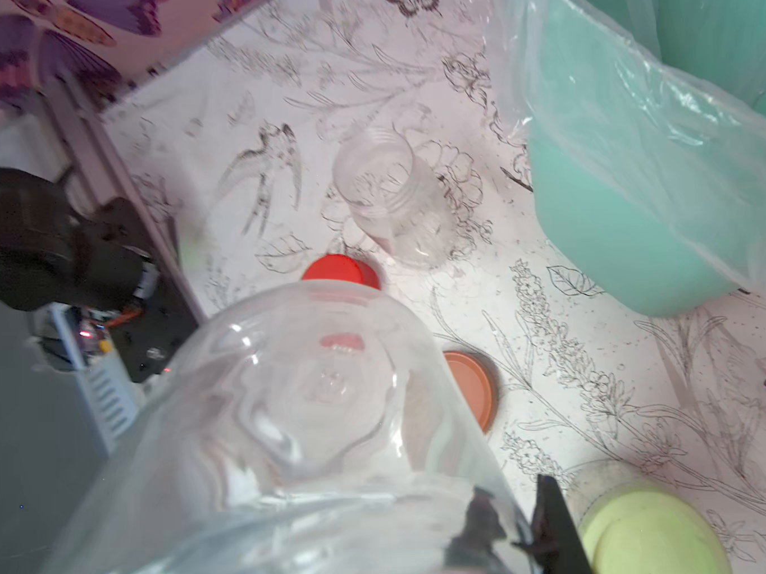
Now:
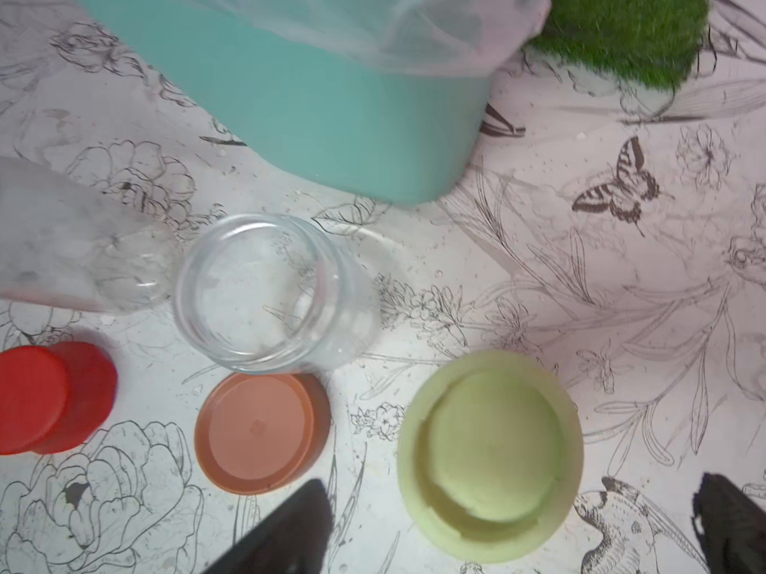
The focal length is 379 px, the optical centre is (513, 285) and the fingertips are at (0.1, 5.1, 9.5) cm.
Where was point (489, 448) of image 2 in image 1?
[647, 573]
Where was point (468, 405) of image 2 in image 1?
[648, 530]
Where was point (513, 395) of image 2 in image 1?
[688, 545]
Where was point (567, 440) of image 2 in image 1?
out of view
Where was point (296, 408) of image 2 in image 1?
[480, 398]
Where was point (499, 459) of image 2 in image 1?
out of view
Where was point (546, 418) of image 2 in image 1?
out of view
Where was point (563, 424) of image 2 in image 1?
out of view
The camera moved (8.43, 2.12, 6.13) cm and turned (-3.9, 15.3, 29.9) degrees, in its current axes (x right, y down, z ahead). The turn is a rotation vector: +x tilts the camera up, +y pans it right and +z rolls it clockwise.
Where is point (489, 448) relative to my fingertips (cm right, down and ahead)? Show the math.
Match in image 1: (647, 573)
Lens distortion: small
Without the rotation = (647, 573) rotated by (3.9, -15.3, -29.9) degrees = (643, 445)
Shift in x = 643 - 489 = 154 px
Pixels from centre = 643 - 513 = 130 px
Depth = (focal length * move right - pixels from centre * move ahead) / shift = (379 * 8.43 - 130 * 6.13) / 154 = (3194.97 - 796.9) / 154 = 2398.07 / 154 = 15.6 cm
Right of the camera: about -1.0 cm
Down from the camera: about 6.2 cm
From the fingertips = (right, down, depth) - fingertips = (-1.0, 6.2, 15.6) - (0.1, 5.1, 9.5) = (-1.1, 1.1, 6.1) cm
Between the fingers? no
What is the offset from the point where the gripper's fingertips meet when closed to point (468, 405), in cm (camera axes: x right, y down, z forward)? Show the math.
Match in image 1: (648, 530)
Lens distortion: small
Without the rotation = (648, 530) rotated by (3.9, -15.3, -29.9) degrees = (627, 414)
Shift in x = 627 - 468 = 159 px
Pixels from centre = 627 - 513 = 114 px
Depth = (focal length * move right - pixels from centre * move ahead) / shift = (379 * 8.43 - 114 * 6.13) / 159 = (3194.97 - 698.82) / 159 = 2496.15 / 159 = 15.7 cm
Right of the camera: about -1.9 cm
Down from the camera: about 4.6 cm
From the fingertips = (right, down, depth) - fingertips = (-1.9, 4.6, 15.7) - (0.1, 5.1, 9.5) = (-2.0, -0.5, 6.2) cm
Between the fingers? no
